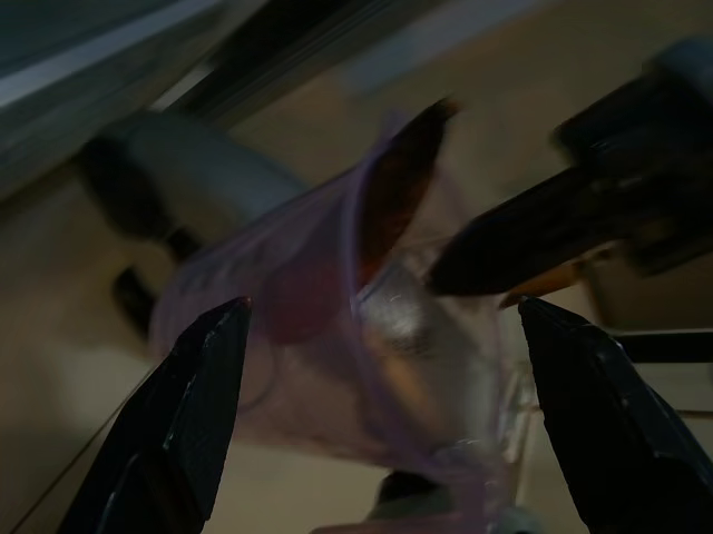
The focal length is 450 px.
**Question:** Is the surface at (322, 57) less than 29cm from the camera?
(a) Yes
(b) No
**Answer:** (b) No

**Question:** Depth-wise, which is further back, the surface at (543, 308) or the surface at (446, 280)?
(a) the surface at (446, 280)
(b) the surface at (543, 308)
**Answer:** (a) the surface at (446, 280)

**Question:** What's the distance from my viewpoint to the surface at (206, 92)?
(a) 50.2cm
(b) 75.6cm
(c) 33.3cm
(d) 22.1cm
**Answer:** (a) 50.2cm

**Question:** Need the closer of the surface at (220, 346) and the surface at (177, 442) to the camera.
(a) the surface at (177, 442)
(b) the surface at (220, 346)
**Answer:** (a) the surface at (177, 442)

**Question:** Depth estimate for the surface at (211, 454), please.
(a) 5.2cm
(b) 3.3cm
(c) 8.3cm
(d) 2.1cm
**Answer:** (c) 8.3cm

